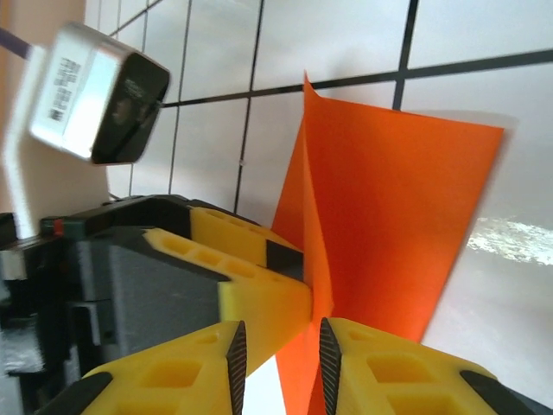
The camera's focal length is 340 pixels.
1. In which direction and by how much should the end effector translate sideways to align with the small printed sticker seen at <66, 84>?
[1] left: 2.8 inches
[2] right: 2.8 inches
1
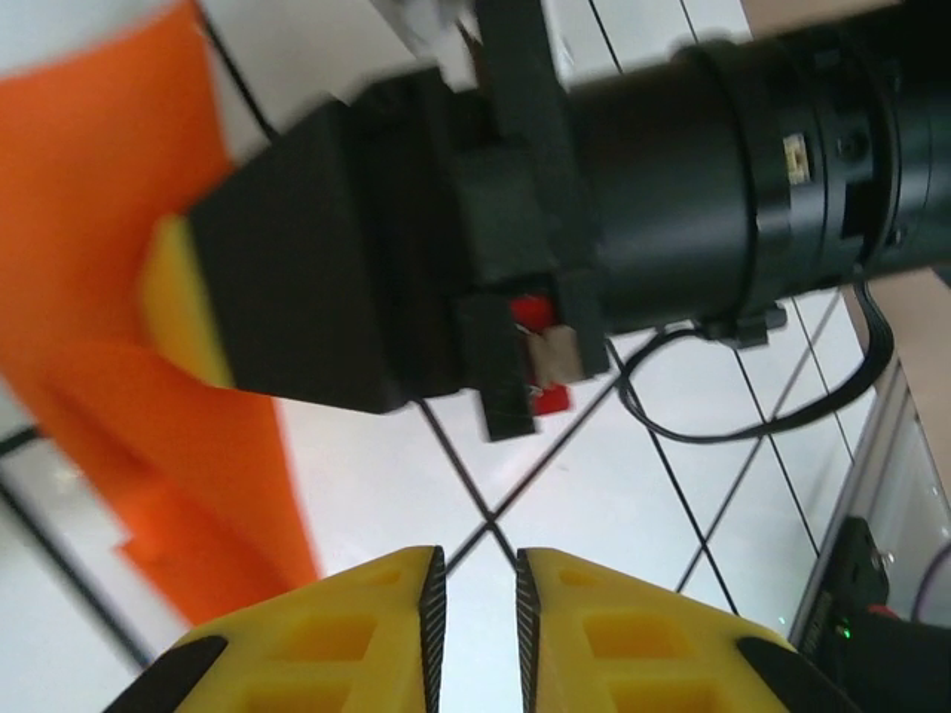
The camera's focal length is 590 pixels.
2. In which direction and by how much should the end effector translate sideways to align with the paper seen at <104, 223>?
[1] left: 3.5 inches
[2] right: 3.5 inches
1
